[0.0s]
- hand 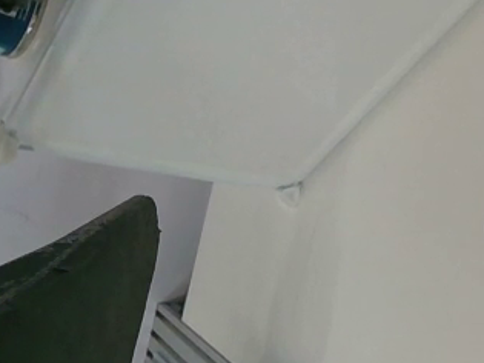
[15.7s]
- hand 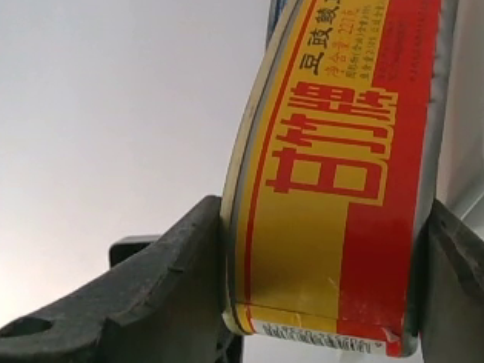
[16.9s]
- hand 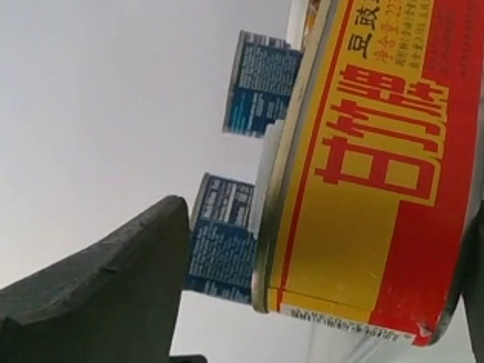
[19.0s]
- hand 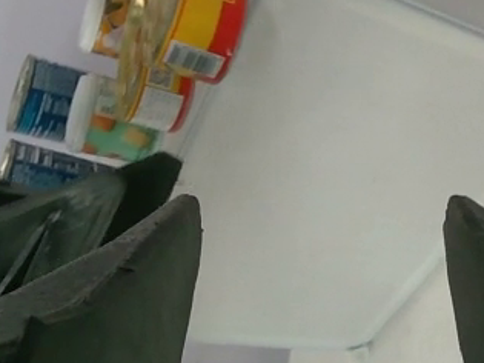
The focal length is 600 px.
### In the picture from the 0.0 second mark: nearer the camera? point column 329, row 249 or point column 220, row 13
Point column 220, row 13

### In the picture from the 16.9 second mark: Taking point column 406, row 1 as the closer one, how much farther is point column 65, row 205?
Approx. 540 millimeters

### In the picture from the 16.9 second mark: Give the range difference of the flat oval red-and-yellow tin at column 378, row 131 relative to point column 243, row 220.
Approx. -275 millimeters

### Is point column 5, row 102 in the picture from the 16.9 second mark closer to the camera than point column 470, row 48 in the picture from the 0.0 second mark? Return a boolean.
False

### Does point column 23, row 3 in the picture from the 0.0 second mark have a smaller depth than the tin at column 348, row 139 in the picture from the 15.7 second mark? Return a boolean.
False

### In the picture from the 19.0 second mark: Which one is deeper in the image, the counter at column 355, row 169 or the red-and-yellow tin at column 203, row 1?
The counter

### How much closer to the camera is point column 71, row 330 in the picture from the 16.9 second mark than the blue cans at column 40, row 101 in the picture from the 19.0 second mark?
548 millimeters

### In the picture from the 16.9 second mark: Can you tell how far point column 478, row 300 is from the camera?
Approx. 122 millimeters

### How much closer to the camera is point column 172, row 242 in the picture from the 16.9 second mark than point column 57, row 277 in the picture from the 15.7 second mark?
697 millimeters

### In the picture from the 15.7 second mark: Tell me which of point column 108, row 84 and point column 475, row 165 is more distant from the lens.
Point column 108, row 84

